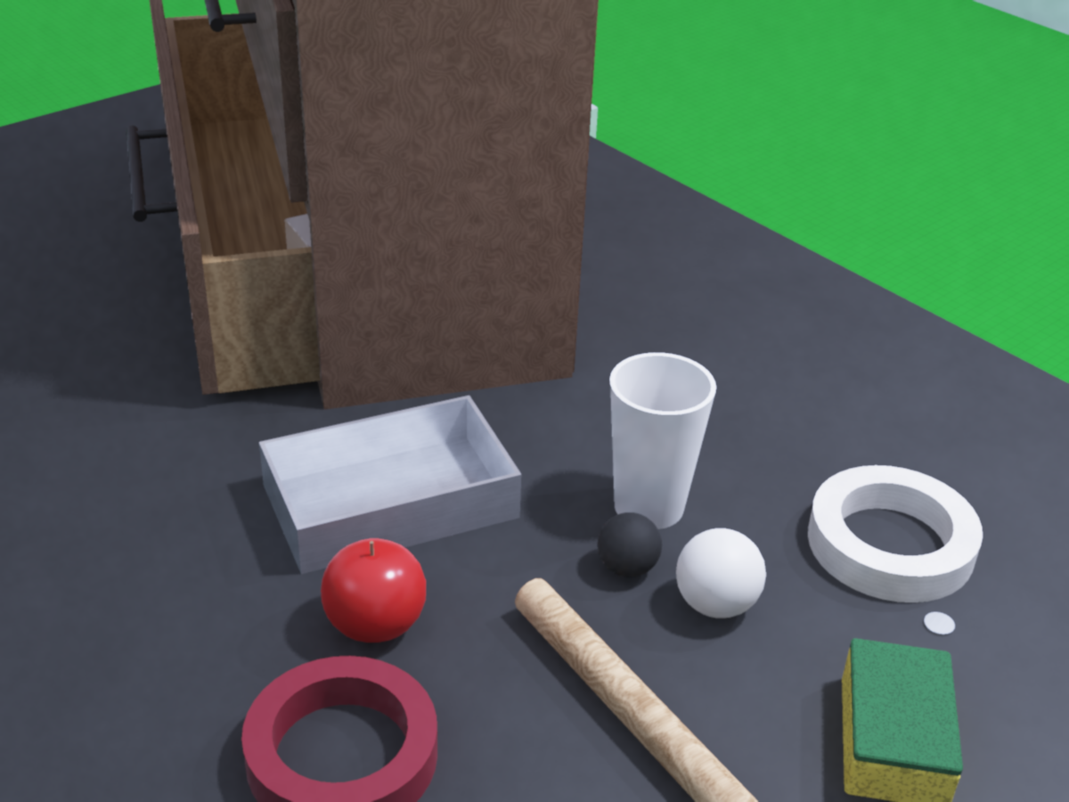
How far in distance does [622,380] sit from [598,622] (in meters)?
0.17

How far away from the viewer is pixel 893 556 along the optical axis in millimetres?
907

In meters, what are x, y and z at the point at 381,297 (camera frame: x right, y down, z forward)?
(-0.112, -0.076, 1.009)

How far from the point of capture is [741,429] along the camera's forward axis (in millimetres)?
1053

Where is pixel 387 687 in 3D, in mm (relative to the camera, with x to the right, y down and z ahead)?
(-86, 167, 800)

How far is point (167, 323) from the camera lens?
3.748 ft

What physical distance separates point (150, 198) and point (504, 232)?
0.47 meters

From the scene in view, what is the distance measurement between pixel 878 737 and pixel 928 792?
41 mm

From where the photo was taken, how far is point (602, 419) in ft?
3.47

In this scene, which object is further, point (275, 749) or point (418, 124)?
point (418, 124)

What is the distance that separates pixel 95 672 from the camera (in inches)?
32.80

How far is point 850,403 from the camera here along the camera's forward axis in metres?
1.09

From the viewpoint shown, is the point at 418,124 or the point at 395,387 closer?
the point at 418,124

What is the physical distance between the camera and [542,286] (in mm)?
1042

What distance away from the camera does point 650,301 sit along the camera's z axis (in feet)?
3.93

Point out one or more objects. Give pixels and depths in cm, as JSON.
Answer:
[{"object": "tray", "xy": [387, 476], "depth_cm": 98.8}]

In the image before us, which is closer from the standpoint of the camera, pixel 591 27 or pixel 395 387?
pixel 591 27

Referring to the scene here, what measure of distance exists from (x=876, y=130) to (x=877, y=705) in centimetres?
306.6
